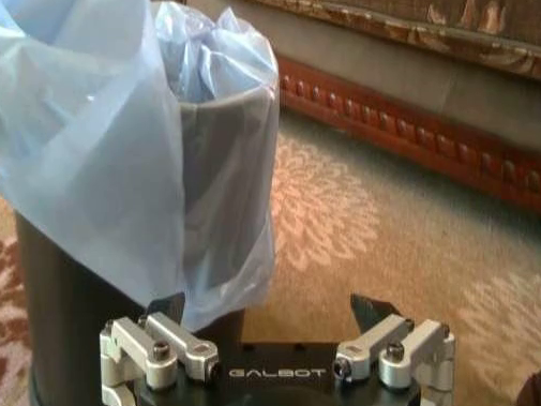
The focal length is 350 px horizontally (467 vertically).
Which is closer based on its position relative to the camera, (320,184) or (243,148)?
(243,148)

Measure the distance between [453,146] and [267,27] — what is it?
0.454 m

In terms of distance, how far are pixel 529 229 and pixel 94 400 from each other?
0.897 metres

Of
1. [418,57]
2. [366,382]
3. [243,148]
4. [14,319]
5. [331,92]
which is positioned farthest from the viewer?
[331,92]

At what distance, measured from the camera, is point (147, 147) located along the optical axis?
18.9 centimetres

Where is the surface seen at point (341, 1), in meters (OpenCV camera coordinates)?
(0.134, -0.290, 0.667)

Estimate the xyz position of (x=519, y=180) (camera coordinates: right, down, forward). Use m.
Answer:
(0.467, -0.032, 0.682)

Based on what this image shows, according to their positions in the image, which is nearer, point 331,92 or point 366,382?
point 366,382

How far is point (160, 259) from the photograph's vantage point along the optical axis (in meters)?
0.211

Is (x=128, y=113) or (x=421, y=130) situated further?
(x=421, y=130)

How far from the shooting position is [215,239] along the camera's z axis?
0.788 ft

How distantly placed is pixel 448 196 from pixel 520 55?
332 mm

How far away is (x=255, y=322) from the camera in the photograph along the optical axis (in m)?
0.469

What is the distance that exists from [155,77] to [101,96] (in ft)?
0.100

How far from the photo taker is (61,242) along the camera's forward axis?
198 millimetres

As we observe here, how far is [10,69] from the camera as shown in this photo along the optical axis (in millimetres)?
180

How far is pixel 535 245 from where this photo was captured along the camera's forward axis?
762 mm

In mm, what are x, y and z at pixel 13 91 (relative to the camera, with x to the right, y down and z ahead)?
(-144, -47, 183)

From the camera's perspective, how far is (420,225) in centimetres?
73.2

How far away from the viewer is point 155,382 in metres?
0.119

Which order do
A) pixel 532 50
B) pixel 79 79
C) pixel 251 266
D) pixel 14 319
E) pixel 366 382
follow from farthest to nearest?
1. pixel 532 50
2. pixel 14 319
3. pixel 251 266
4. pixel 79 79
5. pixel 366 382

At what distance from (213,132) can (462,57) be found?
1.926ft

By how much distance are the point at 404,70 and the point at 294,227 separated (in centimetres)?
33.9
